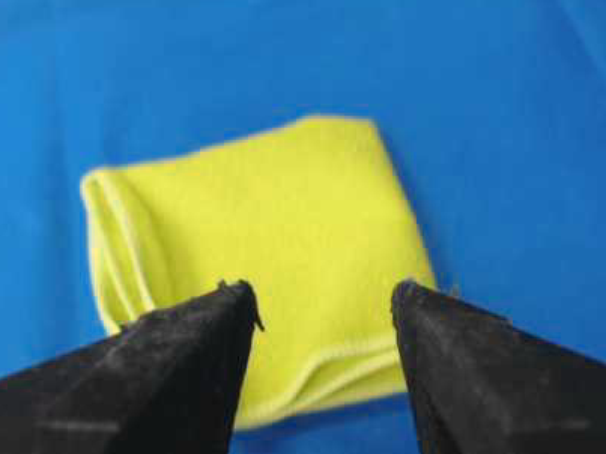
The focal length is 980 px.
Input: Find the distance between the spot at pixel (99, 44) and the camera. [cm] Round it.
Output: 54 cm
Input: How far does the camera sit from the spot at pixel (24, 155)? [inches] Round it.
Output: 19 in
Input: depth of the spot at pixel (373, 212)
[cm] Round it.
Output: 43 cm
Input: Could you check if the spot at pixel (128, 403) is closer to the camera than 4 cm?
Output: no
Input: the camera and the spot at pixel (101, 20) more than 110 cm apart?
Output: no
